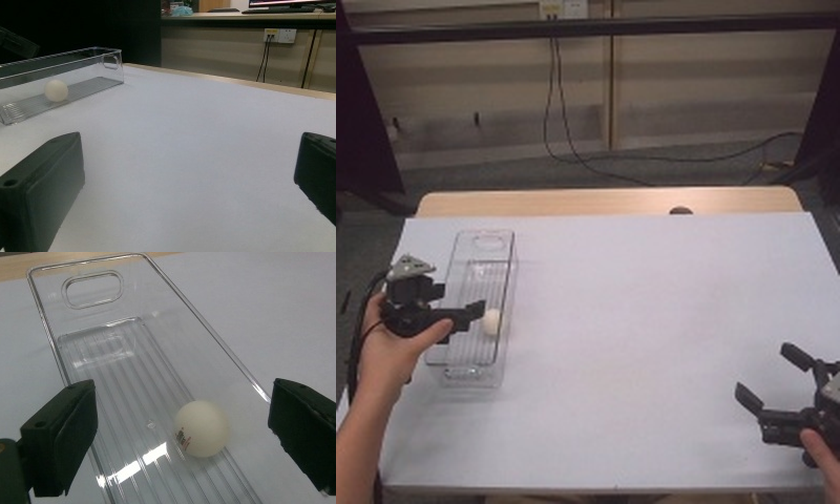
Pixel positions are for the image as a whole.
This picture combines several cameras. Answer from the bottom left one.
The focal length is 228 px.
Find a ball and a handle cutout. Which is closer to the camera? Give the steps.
Ball: pixel (200, 426), depth ~ 15.0 cm
Handle cutout: pixel (92, 291), depth ~ 27.2 cm
Depths: 15.0 < 27.2
Answer: ball
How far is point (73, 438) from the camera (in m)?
0.076
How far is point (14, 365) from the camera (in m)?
0.205
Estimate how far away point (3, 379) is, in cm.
19.6
